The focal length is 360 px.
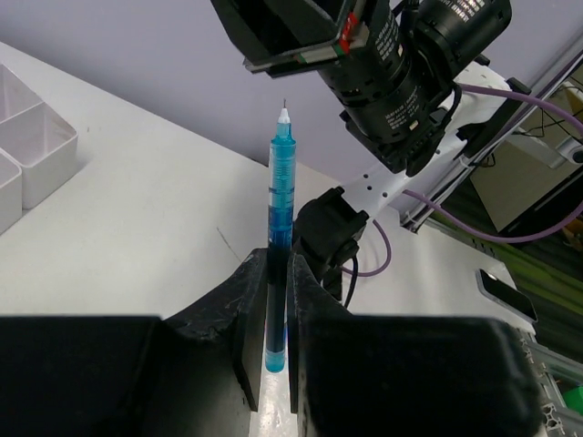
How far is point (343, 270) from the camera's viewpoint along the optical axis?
60.5 cm

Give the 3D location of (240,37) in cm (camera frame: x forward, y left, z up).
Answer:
(17.7, 2.5, 9.2)

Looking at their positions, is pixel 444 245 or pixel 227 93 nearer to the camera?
pixel 227 93

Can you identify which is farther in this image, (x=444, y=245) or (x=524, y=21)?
(x=444, y=245)

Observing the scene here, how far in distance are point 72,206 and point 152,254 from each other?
12.0 cm

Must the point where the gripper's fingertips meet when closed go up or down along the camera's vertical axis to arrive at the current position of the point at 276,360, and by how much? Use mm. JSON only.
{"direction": "down", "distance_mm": 48}

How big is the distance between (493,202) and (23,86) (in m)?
3.25

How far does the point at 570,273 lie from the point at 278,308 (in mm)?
3578

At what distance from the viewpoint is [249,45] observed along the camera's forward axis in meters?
0.18

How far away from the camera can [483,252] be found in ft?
2.95

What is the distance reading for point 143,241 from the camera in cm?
47.2

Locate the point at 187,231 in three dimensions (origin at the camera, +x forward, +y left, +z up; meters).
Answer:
(0.517, 0.151, -0.014)

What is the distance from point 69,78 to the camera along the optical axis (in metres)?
0.63

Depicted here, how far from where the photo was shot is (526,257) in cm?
270.8

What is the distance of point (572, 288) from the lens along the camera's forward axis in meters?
2.71

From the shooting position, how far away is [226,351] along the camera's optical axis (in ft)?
0.22

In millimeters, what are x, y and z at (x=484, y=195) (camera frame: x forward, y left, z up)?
(3101, -1681, 232)

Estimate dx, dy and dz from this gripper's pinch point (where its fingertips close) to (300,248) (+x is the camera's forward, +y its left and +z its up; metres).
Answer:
(0.333, -0.018, -0.020)

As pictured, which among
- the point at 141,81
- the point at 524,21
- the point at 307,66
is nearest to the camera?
the point at 307,66

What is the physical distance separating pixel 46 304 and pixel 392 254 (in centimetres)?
56.8

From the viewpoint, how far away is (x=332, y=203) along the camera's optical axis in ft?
1.50

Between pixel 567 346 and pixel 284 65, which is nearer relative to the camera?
pixel 284 65

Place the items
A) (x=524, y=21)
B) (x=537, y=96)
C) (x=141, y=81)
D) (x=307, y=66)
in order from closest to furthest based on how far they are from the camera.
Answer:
(x=307, y=66), (x=524, y=21), (x=537, y=96), (x=141, y=81)

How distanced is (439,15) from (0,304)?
0.46 metres

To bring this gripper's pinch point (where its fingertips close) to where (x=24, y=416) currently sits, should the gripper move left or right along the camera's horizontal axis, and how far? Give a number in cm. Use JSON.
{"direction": "left", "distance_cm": 1.6}

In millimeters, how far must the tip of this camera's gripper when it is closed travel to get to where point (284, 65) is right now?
108

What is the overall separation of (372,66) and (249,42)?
0.259ft
